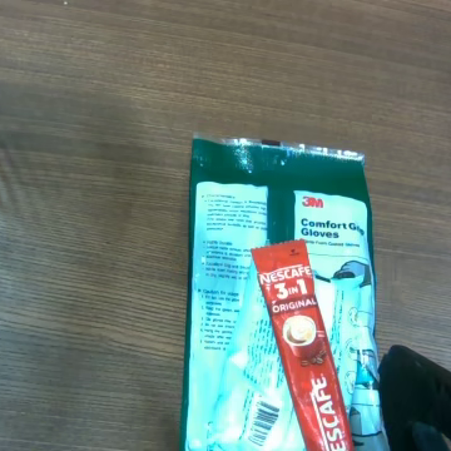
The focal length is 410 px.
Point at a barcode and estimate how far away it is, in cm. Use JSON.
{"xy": [262, 424], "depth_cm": 22.0}
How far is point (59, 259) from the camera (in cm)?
27.4
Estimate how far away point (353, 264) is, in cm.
27.8
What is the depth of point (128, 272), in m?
0.277
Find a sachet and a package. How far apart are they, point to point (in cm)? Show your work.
Sachet: at (303, 338), depth ~ 22.1 cm
Package: at (272, 251), depth ~ 23.9 cm
Difference across the image ~ 4.8 cm
Depth difference = 23.9 - 22.1 = 1.8 cm
Total distance = sqrt(difference across the image**2 + depth difference**2) = sqrt(4.8**2 + 1.8**2) = 5.1 cm
